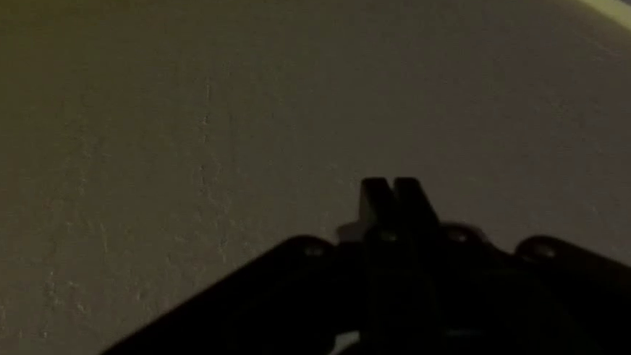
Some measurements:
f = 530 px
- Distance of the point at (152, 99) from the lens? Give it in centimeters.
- 40.9 cm
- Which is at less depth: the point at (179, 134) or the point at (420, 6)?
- the point at (179, 134)
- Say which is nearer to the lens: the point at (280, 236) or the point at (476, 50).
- the point at (280, 236)
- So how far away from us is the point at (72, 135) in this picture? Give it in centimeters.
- 38.4 cm
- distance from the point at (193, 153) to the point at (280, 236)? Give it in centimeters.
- 10.2 cm
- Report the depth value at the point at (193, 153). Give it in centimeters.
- 35.0 cm
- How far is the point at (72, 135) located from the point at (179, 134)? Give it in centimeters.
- 8.5 cm
